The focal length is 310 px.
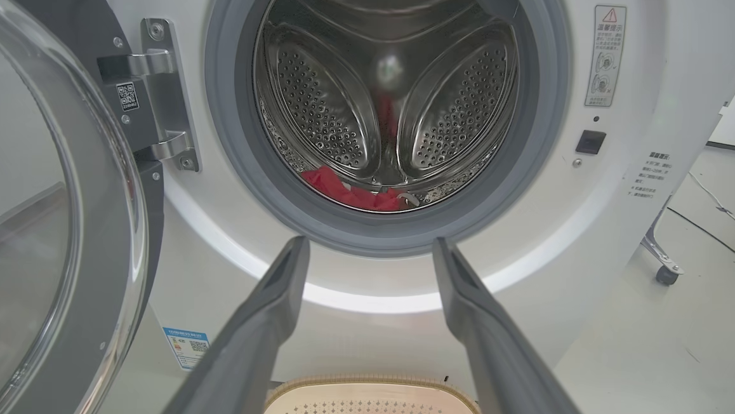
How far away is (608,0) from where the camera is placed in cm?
22.1

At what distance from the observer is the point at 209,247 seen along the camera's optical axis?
14.69 inches

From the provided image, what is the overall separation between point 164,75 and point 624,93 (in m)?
0.40

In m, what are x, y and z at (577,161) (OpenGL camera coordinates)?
(0.200, 0.043, -0.290)

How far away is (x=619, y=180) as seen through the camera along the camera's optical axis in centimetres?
28.5

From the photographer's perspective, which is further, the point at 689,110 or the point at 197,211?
the point at 197,211

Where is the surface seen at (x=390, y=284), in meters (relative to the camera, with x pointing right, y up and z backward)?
(0.028, -0.098, -0.395)

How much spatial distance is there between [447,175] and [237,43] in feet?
0.78

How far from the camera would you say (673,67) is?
231 mm

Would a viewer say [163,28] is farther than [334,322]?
No

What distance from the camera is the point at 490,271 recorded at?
355 mm

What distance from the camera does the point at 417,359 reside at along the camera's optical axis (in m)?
0.46

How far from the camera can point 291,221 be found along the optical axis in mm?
364

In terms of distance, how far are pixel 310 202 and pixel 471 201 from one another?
0.590 ft

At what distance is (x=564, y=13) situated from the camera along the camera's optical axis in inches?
9.10

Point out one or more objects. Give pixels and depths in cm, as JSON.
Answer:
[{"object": "metal hinge", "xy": [160, 105], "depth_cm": 30.3}]

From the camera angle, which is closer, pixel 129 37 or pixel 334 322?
pixel 129 37

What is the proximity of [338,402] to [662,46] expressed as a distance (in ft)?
1.72
